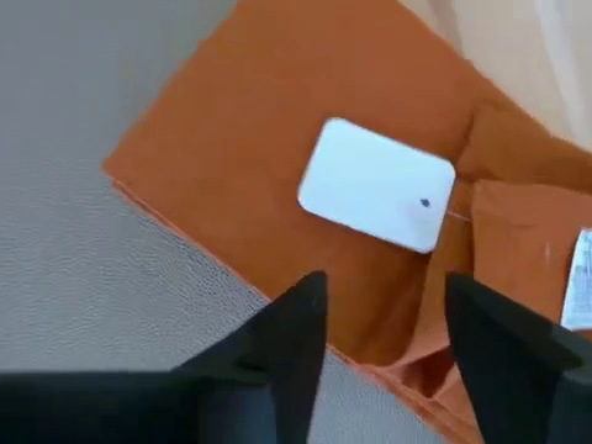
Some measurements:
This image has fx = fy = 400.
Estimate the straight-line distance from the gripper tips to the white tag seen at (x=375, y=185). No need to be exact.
5 centimetres

